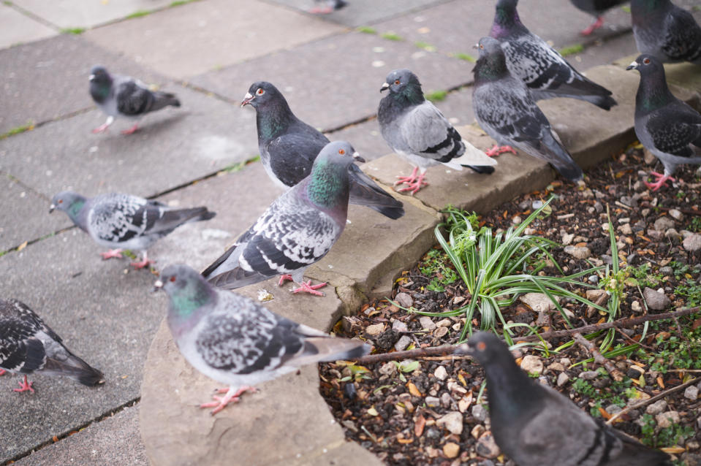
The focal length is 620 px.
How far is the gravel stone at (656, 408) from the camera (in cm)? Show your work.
Endpoints: (646, 412), (667, 402)
Physical span ~ 9.8 cm
Span in the image = sqrt((667 - 646)**2 + (412 - 402)**2) = 23 px
Distance from the camera = focal length * physical span / span in the image = 620 * 9.8 / 23 = 264.2 cm
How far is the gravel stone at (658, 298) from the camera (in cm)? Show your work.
Endpoints: (644, 299), (669, 299)
Physical span ~ 12.9 cm
Span in the image = 669 - 644 = 25 px
Distance from the camera = focal length * physical span / span in the image = 620 * 12.9 / 25 = 319.9 cm
